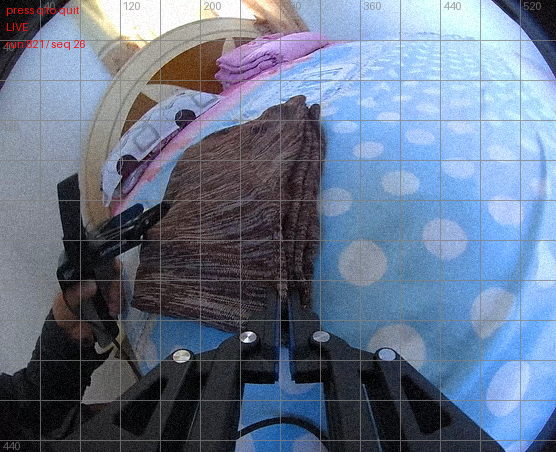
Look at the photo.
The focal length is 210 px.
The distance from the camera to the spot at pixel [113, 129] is 67.4 cm.
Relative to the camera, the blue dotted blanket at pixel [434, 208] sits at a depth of 10.9 cm.
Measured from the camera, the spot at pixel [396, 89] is 22.0 cm away.
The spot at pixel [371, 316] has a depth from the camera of 9.5 cm.
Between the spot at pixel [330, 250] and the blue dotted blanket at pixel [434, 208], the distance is 7.4 cm.
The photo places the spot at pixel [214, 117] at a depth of 52.3 cm.
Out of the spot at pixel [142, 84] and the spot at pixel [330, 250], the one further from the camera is the spot at pixel [142, 84].
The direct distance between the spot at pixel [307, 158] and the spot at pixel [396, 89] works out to 22.1 cm.
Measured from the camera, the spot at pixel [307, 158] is 16.4 cm away.
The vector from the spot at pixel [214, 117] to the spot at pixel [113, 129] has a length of 63.9 cm.
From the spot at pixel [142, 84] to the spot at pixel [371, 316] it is 121.6 cm.
